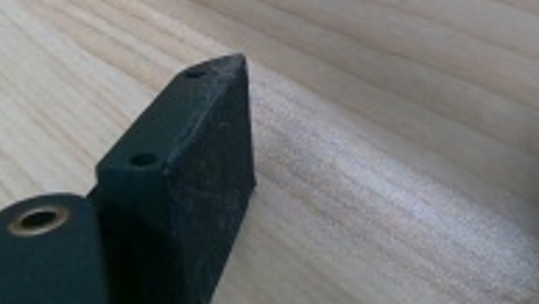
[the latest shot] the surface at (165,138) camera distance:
67 millimetres
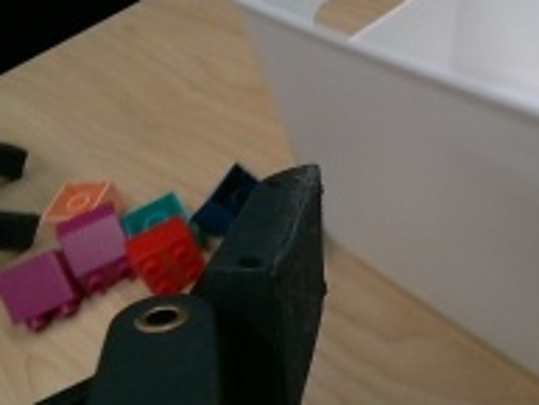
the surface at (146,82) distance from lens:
516 millimetres
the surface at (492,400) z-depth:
236 millimetres
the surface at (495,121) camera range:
146 millimetres
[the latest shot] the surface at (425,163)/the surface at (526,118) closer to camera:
The surface at (526,118)
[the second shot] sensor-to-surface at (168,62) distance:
530 millimetres
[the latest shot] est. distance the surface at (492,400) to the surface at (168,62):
393 millimetres
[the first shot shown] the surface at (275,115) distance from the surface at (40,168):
42 millimetres
